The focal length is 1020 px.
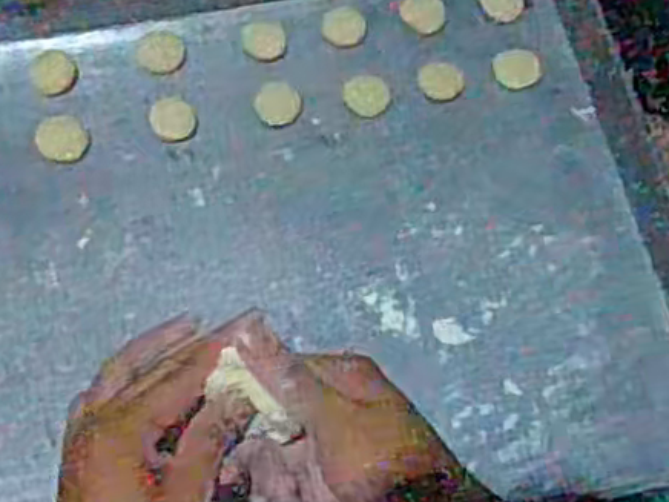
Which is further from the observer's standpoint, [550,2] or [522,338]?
[550,2]

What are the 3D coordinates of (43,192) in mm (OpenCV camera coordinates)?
(-199, -40, 688)

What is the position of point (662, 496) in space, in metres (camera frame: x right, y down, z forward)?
(0.198, 0.149, 0.631)

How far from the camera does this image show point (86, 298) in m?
0.660

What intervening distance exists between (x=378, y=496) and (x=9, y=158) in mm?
338

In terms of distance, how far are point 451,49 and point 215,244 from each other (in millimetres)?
235

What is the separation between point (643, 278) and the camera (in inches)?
27.06

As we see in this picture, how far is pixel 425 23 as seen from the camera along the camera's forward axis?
2.527 feet

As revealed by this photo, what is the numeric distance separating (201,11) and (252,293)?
0.233 meters

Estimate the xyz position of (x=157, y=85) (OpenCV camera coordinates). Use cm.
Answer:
(-12.8, -12.0, 73.1)

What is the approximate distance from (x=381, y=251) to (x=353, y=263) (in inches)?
0.81

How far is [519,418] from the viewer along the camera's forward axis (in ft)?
2.113

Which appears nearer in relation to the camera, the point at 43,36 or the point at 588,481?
the point at 588,481

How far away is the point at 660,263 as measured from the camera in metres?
0.689

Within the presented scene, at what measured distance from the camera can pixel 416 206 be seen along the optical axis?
2.326 ft

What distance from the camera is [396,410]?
2.090ft

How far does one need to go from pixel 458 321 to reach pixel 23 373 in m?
0.282

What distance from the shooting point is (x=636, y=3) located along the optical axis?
76.4cm

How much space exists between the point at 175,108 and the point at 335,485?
29.2cm

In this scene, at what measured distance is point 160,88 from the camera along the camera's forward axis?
2.398 ft

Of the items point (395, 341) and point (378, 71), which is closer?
point (395, 341)
